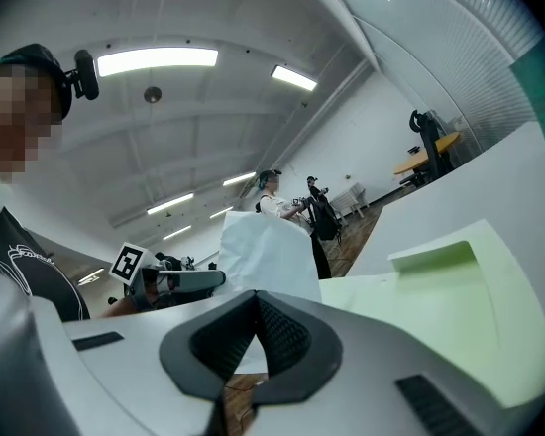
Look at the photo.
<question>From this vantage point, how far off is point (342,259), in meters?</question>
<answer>2.43 metres.</answer>
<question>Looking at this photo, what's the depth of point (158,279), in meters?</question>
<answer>0.19 metres.</answer>
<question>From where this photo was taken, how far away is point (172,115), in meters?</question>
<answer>2.33 metres.</answer>
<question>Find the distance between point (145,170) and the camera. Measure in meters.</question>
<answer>2.99 metres.</answer>
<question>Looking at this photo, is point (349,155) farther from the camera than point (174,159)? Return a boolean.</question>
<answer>True</answer>
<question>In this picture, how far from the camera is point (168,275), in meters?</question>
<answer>0.20 metres.</answer>
